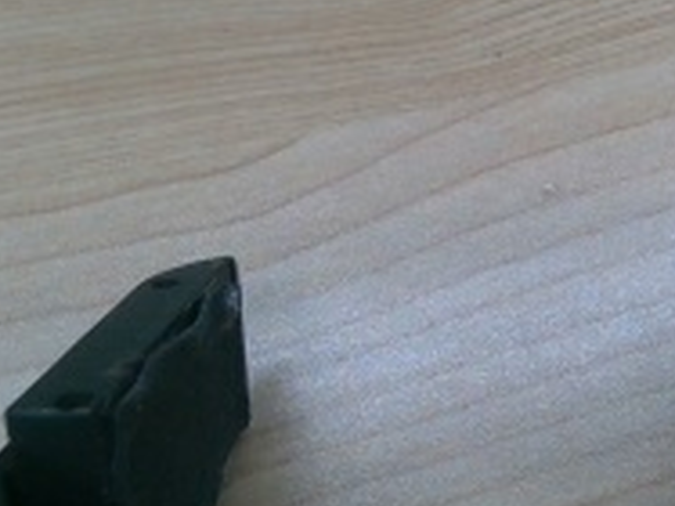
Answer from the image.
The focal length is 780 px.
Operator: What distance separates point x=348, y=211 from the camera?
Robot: Approximately 12.2 cm.
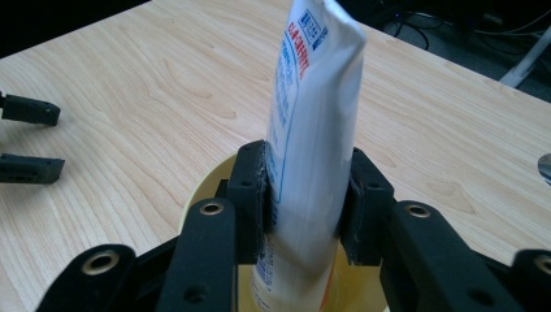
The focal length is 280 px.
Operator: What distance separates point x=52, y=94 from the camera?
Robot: Approximately 31.0 cm.
